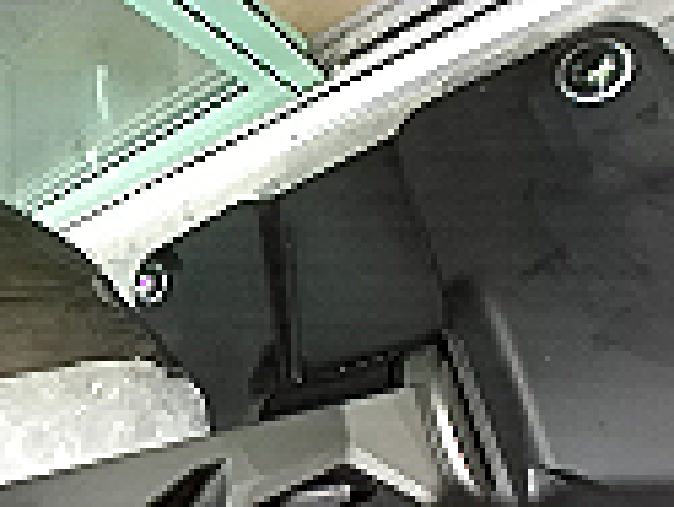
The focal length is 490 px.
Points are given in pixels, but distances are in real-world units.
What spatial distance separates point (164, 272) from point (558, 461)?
0.50 meters

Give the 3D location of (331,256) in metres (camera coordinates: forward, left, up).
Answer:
(0.539, 0.006, -0.003)

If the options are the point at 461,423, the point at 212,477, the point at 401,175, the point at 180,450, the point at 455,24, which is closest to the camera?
the point at 212,477

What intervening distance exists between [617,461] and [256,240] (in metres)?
0.41

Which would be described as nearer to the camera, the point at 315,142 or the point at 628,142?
the point at 628,142

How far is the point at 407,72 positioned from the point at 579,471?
59.1cm

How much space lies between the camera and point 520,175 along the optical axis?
43.6 cm

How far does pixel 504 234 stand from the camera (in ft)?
1.42

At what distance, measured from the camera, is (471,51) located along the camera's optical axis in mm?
712

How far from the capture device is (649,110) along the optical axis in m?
0.40

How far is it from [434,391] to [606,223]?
0.646ft

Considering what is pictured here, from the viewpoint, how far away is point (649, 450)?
366 mm

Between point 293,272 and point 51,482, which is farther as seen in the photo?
point 293,272

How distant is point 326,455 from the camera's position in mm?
263

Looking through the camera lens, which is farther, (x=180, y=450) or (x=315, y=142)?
(x=315, y=142)

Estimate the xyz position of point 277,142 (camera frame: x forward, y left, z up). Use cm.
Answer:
(87.7, 10.8, 20.0)

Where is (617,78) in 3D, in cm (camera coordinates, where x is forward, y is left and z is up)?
(41.2, -23.1, 14.5)

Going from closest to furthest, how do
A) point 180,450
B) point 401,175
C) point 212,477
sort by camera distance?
point 212,477 → point 180,450 → point 401,175

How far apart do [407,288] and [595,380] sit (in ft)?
0.56

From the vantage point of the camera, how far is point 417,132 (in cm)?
48.9

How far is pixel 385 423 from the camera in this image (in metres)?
0.31

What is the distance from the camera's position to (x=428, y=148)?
0.48 meters

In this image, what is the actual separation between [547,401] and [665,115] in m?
0.24
